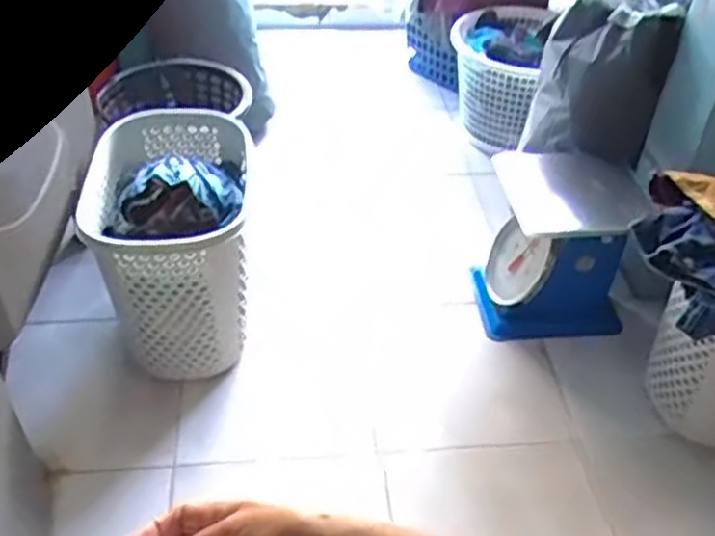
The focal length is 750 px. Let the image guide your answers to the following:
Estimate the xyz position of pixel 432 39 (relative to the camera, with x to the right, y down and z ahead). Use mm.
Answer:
(230, -706, 2320)

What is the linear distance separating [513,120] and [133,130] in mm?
1005

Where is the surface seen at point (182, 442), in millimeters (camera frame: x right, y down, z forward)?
(-341, 339, 1466)

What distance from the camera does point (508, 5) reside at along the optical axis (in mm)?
2179

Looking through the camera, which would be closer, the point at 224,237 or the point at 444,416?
the point at 224,237

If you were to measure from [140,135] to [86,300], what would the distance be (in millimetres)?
368

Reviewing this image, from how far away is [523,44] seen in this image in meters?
2.08

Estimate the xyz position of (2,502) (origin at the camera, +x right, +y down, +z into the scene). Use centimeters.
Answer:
(-49.3, 32.6, 104.4)

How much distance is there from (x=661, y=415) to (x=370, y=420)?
577 millimetres

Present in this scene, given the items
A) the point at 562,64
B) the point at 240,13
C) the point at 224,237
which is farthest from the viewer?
the point at 240,13

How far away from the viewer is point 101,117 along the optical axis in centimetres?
162.0

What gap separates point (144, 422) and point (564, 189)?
0.99m

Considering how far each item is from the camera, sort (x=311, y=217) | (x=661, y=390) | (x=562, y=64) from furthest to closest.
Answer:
(x=311, y=217)
(x=562, y=64)
(x=661, y=390)

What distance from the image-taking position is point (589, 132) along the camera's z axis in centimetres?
166.7

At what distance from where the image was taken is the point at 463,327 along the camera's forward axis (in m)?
1.61

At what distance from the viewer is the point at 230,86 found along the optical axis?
1.79 metres

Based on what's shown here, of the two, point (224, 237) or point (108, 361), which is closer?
point (224, 237)

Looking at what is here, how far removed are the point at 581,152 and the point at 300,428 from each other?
0.83 metres

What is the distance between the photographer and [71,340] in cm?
144.8

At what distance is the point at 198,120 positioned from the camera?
1.53 metres

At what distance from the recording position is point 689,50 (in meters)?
1.55

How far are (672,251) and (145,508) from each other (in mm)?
1022

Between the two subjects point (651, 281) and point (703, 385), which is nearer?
point (703, 385)
